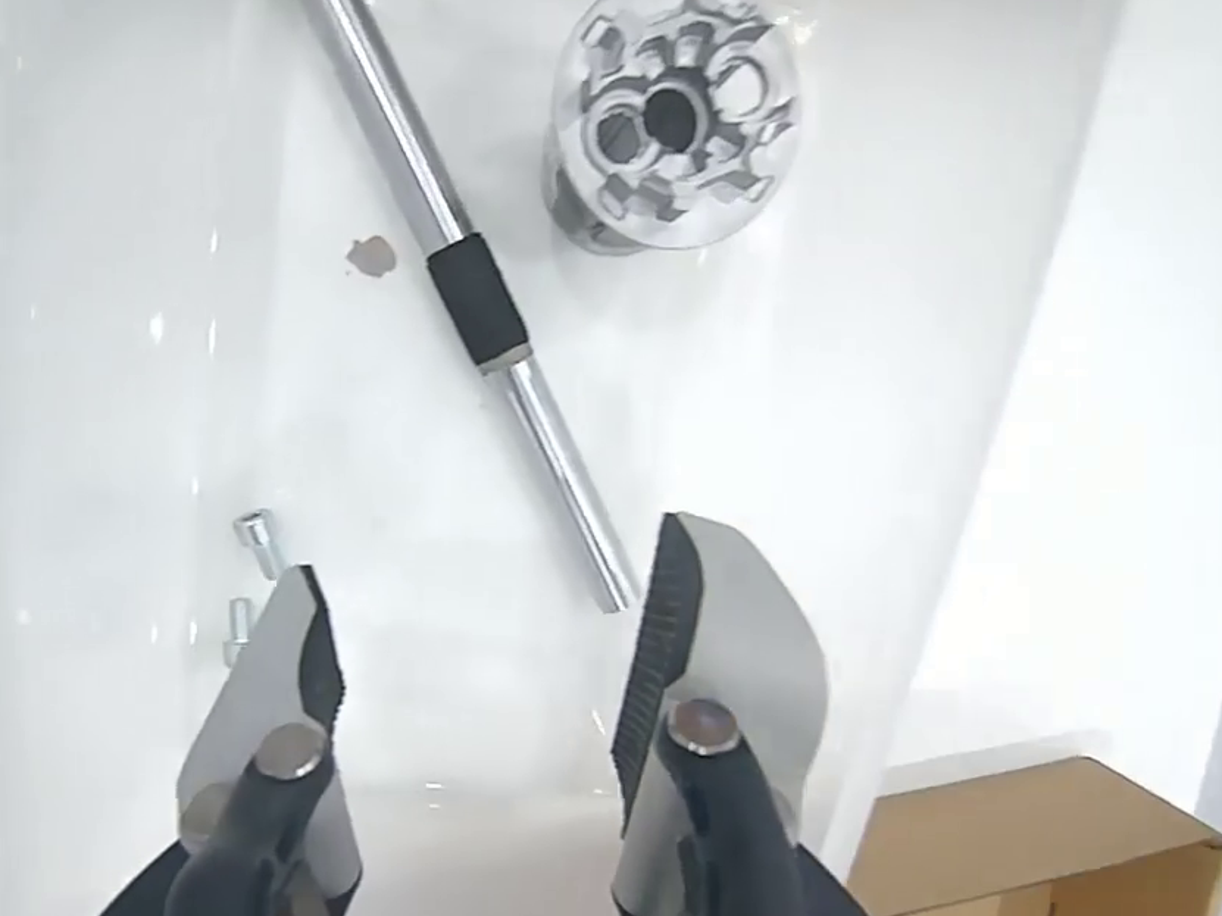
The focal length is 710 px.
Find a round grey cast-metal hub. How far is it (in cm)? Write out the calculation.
Location: (675, 84)
Endpoints: (552, 111), (797, 111)
Span in the image = 797 - 552 = 245 px
Physical span ≈ 5.5 cm
Depth = focal length · physical span / span in the image = 710 · 5.5 / 245 = 15.9 cm
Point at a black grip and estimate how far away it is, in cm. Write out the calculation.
Location: (466, 278)
Endpoints: (451, 245), (504, 357)
Span in the image = √((504 - 451)² + (357 - 245)²) = 124 px
Physical span ≈ 3.4 cm
Depth = focal length · physical span / span in the image = 710 · 3.4 / 124 = 19.5 cm
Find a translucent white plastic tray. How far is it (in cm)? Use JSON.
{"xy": [199, 359], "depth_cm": 21.3}
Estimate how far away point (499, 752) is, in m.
0.26
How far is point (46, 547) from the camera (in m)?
0.22
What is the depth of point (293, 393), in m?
0.22
